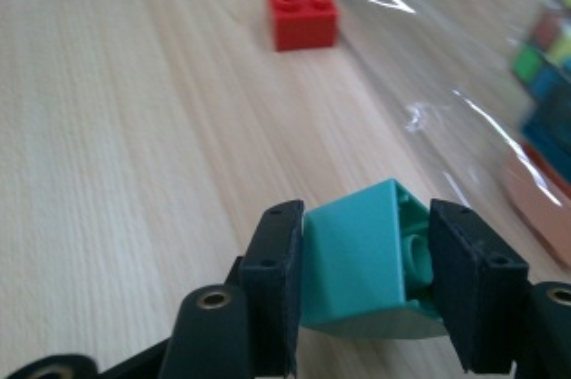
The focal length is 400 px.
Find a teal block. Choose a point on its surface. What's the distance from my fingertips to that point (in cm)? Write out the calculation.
Where the fingertips would meet: at (365, 227), depth ≈ 11.2 cm
Teal block: at (367, 269), depth ≈ 8.9 cm
Ahead = object depth - fingertip depth = 8.9 - 11.2 = -2.3 cm
Right of the fingertips ≈ -0.1 cm
Down from the fingertips ≈ 0.8 cm
Distance = √(ahead² + right² + down²) = √((-2.3)² + (-0.1)² + 0.8²) = 2.4 cm
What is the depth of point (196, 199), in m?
0.146
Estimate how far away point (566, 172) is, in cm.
13.5
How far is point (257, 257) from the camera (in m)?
0.075
